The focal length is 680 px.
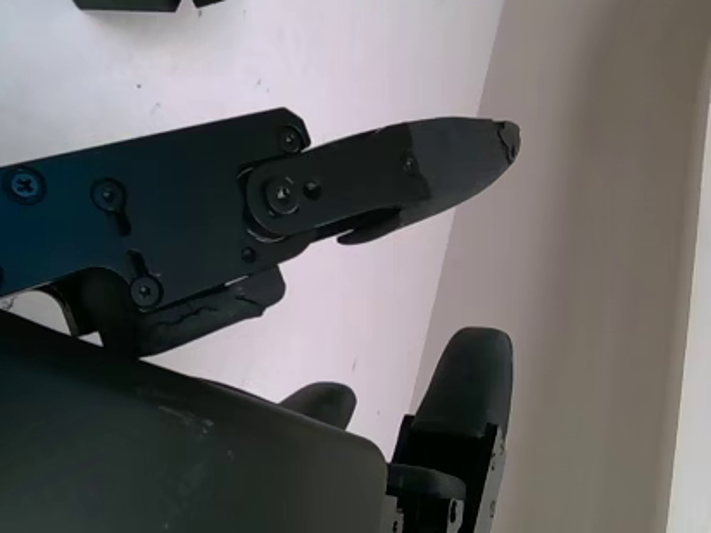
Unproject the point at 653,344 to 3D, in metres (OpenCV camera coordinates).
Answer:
(0.238, 0.062, 0.547)

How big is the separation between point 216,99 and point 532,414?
37.4cm

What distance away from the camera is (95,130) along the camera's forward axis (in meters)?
0.252

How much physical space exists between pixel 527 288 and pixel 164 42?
1.321 ft

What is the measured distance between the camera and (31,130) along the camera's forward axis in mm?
225

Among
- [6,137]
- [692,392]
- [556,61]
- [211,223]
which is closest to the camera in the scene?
[211,223]

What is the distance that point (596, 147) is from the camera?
0.627 meters

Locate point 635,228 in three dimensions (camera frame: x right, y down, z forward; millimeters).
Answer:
(242, -33, 590)

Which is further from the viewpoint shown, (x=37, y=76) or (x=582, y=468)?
(x=582, y=468)

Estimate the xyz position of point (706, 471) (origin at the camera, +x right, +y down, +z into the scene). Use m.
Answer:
(0.233, 0.136, 0.451)

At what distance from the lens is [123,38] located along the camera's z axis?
257 mm

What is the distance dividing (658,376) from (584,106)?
10.36 inches

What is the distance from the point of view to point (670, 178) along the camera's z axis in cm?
60.0

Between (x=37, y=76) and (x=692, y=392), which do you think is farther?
(x=692, y=392)

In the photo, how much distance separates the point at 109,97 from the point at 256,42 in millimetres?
101

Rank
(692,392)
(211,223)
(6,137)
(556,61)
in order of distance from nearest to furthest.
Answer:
1. (211,223)
2. (6,137)
3. (692,392)
4. (556,61)

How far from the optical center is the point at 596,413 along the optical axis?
0.540 meters

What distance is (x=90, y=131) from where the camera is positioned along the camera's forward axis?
0.820ft

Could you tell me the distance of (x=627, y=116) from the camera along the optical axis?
633 mm

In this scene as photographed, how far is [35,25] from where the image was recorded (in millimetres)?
220

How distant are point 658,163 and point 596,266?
0.114 metres

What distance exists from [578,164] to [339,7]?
313 mm

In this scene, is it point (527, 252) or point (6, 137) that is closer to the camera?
point (6, 137)
